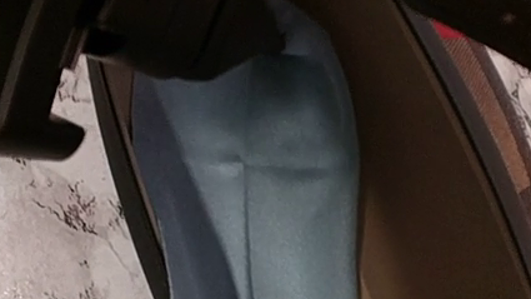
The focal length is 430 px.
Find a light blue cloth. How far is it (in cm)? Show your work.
Pixel: (249, 153)
Edge pixels: (149, 196), (357, 191)
Size in the image = √((357 - 149)² + (196 - 191)²) = 208 px
True size ≈ 6.3 cm
Distance from the camera = focal length · true size / size in the image = 430 · 6.3 / 208 = 13.0 cm
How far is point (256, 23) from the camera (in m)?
0.082
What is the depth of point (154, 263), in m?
0.126
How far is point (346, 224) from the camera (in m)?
0.131
